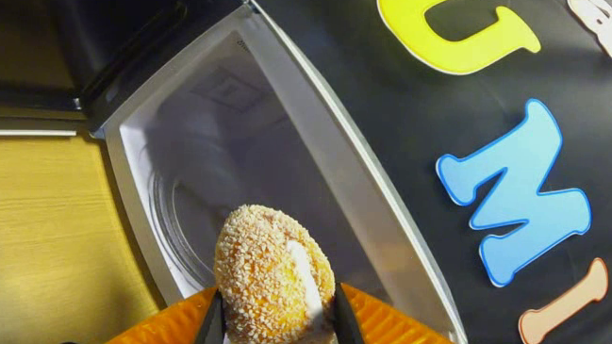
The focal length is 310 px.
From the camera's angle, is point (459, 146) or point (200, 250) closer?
point (200, 250)

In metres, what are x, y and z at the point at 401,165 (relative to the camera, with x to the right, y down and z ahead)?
(0.175, -0.013, 0.531)

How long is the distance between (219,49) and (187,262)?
0.240 meters

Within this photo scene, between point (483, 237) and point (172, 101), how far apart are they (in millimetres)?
585

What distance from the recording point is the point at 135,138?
0.294m

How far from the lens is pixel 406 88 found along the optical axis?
51.6 cm

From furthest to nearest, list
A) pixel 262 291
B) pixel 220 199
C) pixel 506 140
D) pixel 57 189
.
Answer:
pixel 506 140, pixel 220 199, pixel 57 189, pixel 262 291

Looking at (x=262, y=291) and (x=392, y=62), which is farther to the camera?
(x=392, y=62)

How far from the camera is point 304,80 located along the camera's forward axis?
0.685ft

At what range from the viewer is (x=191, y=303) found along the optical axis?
0.119 m

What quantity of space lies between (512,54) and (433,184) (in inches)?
13.67

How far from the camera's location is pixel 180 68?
10.19 inches

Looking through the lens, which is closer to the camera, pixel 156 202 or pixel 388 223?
pixel 388 223

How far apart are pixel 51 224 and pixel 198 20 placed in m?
0.253

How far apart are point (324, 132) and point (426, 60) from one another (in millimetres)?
421

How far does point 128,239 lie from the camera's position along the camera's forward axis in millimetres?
265

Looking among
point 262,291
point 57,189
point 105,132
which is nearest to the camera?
point 262,291

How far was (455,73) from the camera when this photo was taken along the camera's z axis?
489 mm

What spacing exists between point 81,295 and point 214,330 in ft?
0.580

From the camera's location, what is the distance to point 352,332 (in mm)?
101

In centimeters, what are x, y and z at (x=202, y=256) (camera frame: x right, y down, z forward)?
(-10.8, 10.3, 29.3)

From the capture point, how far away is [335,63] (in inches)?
21.47

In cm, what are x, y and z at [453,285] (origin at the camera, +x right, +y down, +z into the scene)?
(30.0, 25.6, 51.4)
